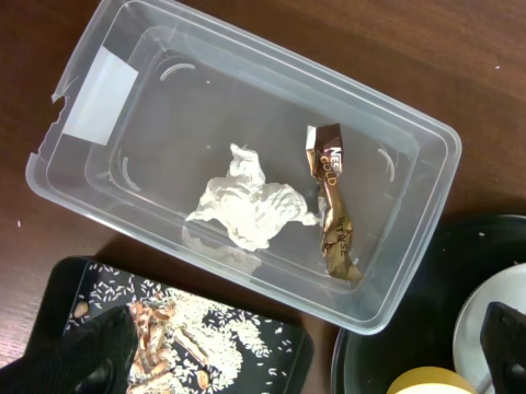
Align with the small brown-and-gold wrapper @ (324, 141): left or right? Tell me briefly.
The small brown-and-gold wrapper? right.

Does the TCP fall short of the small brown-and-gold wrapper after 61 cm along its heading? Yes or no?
No

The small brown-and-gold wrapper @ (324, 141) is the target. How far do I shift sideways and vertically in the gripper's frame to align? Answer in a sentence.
Move 1.2 cm to the right and 3.1 cm down.

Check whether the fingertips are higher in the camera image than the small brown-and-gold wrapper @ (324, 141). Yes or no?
No.

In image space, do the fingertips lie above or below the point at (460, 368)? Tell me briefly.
The fingertips appear above the point at (460, 368) in the image.

